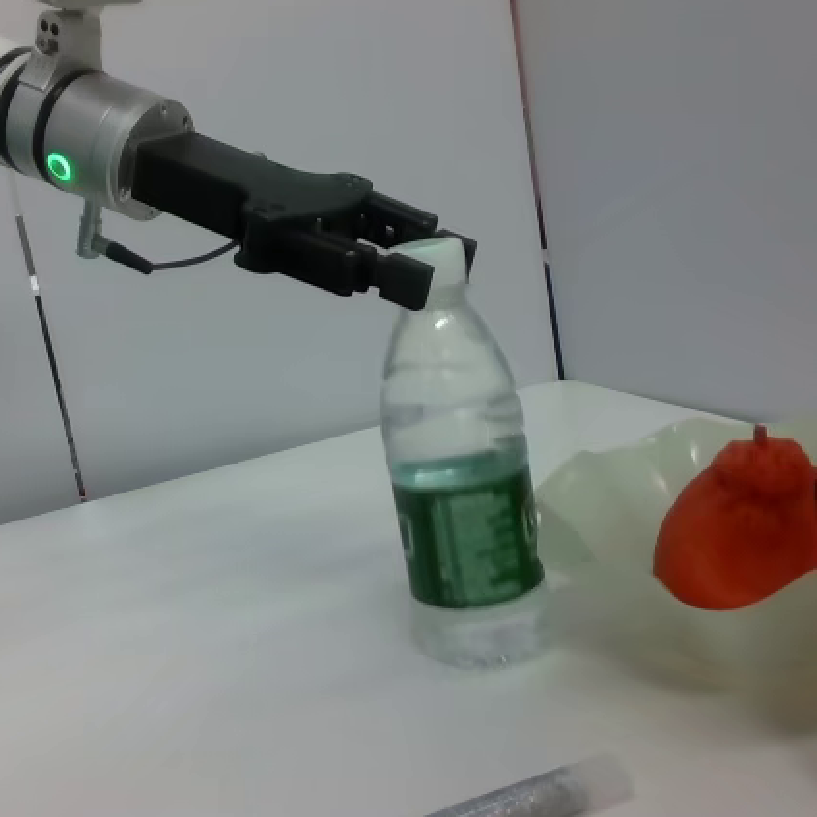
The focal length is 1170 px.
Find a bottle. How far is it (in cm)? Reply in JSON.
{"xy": [452, 410], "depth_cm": 47.7}
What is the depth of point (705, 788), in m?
0.39
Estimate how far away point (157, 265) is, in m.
0.85
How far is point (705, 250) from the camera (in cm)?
78.7
